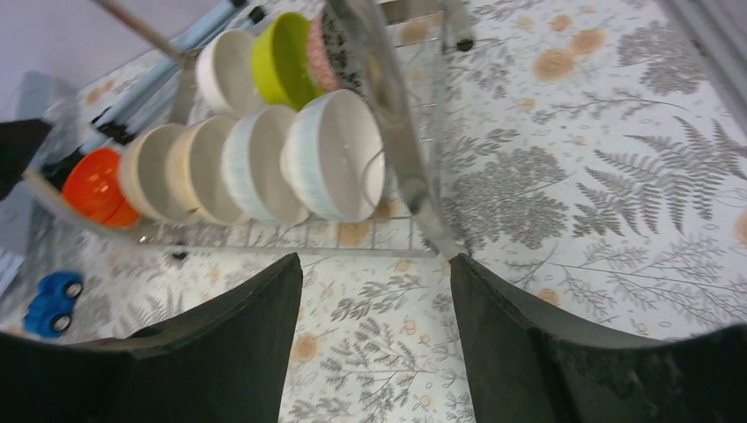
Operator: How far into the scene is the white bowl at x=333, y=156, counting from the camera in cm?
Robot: 31.9
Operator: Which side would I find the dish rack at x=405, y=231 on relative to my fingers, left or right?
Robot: right
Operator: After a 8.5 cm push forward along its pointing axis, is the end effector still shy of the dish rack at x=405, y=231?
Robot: Yes.
